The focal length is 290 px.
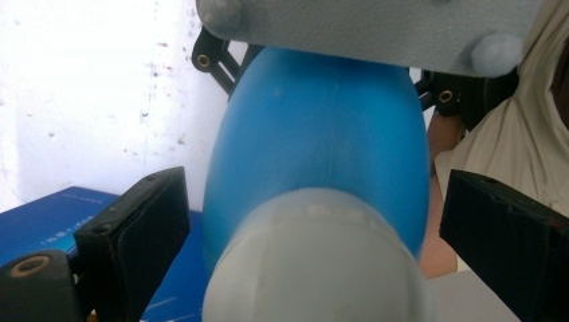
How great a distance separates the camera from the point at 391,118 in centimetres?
8.3

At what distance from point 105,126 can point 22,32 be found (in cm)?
12.9

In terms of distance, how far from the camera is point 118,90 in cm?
31.9

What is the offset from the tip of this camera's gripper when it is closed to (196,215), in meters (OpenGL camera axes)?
(-0.113, -0.055, -0.226)

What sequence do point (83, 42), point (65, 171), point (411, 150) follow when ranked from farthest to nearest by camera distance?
point (65, 171), point (83, 42), point (411, 150)

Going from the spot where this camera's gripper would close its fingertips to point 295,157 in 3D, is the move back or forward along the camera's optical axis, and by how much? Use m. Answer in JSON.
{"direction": "back", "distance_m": 0.035}

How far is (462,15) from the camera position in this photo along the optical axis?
7.3cm

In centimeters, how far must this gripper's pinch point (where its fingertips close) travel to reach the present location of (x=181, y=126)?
24.7

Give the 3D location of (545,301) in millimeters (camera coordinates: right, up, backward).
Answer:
(57, -31, -64)

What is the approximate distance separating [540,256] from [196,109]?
30.6 cm

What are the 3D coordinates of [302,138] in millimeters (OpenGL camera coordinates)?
(5, 6, -79)

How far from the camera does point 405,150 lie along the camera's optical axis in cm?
8.4

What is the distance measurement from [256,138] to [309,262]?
0.040 meters

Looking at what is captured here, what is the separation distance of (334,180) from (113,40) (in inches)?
13.06

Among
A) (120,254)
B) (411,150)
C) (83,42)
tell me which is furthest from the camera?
(83,42)

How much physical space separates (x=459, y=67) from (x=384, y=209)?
0.147 feet

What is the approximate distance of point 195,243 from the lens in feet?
0.973

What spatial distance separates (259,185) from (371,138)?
0.033m

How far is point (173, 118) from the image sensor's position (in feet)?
1.053

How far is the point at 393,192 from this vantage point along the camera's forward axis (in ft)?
0.265

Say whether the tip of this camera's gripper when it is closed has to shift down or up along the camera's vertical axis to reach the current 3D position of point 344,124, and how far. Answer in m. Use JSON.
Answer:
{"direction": "up", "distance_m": 0.018}

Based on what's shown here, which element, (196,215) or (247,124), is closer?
(247,124)

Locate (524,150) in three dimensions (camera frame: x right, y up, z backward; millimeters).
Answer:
(354, 16, -427)

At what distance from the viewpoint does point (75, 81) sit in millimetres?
320

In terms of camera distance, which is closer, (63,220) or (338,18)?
(338,18)

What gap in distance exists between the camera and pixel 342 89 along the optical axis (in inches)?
3.19

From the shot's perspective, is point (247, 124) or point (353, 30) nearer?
point (353, 30)
